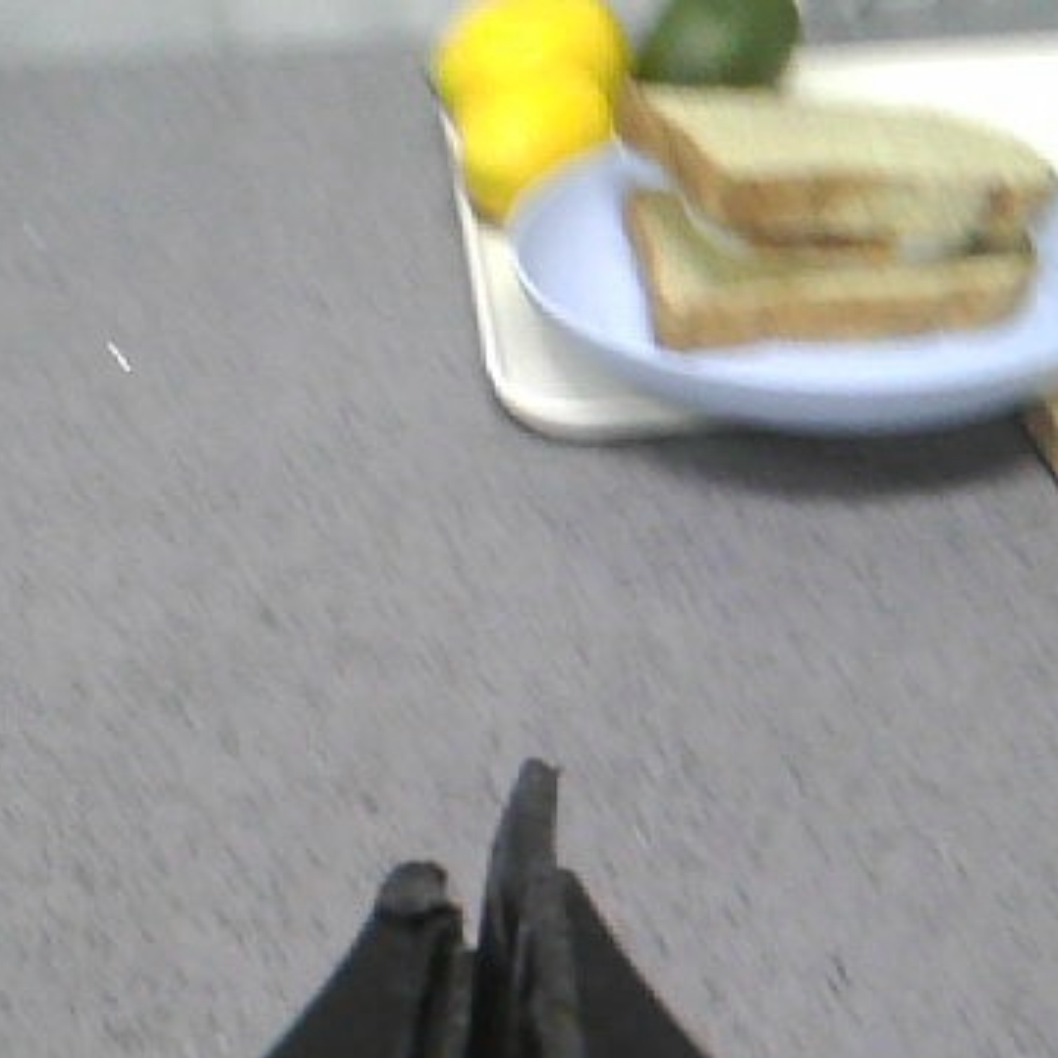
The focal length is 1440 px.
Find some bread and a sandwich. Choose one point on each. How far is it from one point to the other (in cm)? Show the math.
Bread: at (714, 296), depth ≈ 49.9 cm
Sandwich: at (806, 219), depth ≈ 47.6 cm
Difference in the image plane ≈ 3.3 cm
Depth difference = 49.9 - 47.6 = 2.3 cm
Straight-line distance = √(difference in the image plane² + depth difference²) = √(3.3² + 2.3²) = 4.0 cm
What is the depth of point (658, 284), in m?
0.511
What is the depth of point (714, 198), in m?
0.469
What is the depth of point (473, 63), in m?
0.624
